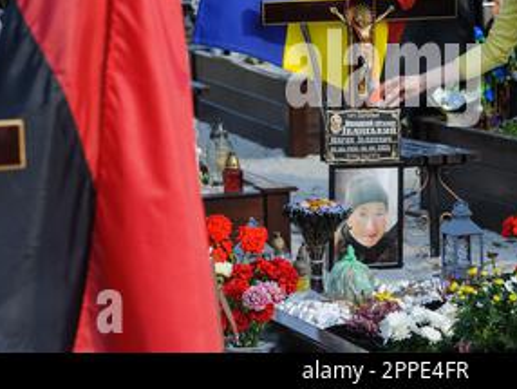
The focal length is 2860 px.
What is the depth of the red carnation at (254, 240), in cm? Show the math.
Endpoints: (236, 239), (268, 239)
Physical size ~ 12.6 cm
Apparent size = 268 - 236 = 32 px
Depth = focal length * physical size / apparent size = 2860 * 12.6 / 32 = 1126.1 cm
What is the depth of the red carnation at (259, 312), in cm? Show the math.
Endpoints: (246, 311), (274, 311)
Physical size ~ 10.0 cm
Apparent size = 274 - 246 = 28 px
Depth = focal length * physical size / apparent size = 2860 * 10.0 / 28 = 1021.4 cm
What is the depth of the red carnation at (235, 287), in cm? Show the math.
Endpoints: (223, 284), (246, 288)
Physical size ~ 8.8 cm
Apparent size = sqrt((246 - 223)**2 + (288 - 284)**2) = 23 px
Depth = focal length * physical size / apparent size = 2860 * 8.8 / 23 = 1094.3 cm
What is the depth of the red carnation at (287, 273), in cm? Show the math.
Endpoints: (282, 257), (287, 294)
Physical size ~ 14.2 cm
Apparent size = sqrt((287 - 282)**2 + (294 - 257)**2) = 37 px
Depth = focal length * physical size / apparent size = 2860 * 14.2 / 37 = 1097.6 cm
